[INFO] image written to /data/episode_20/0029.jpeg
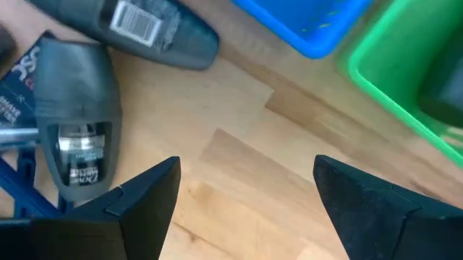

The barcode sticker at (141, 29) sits 0.097 meters from the gripper's fingertips.
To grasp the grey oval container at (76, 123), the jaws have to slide left.
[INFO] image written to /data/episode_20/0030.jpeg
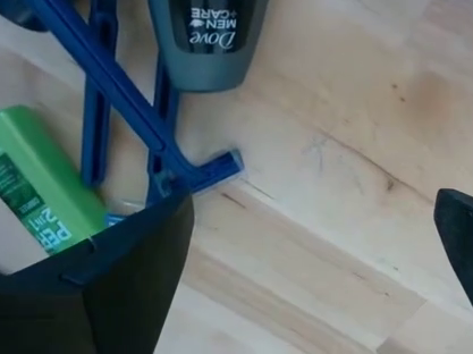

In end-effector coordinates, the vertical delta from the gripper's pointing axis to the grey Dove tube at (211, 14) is 0.055 meters up.
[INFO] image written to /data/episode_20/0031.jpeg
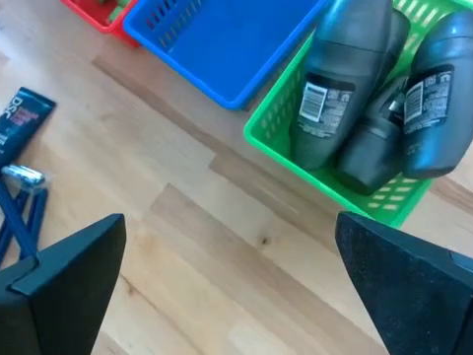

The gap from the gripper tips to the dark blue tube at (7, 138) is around 0.274 meters.
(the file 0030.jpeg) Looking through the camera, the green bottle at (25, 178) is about 0.166 meters away.
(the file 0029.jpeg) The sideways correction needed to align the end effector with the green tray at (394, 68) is 0.099 meters to the right.
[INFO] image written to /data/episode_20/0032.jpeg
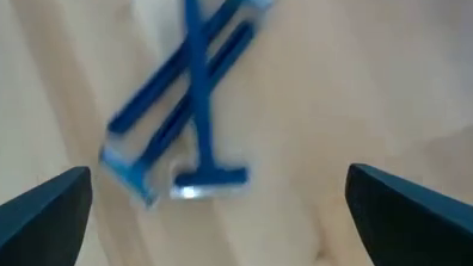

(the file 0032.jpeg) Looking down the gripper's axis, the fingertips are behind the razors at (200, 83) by 0.107 meters.
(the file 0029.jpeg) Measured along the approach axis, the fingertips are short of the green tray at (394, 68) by 0.065 meters.
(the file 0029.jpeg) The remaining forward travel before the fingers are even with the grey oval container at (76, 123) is 0.030 meters.
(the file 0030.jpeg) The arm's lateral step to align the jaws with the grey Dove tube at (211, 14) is 0.036 meters to the left.
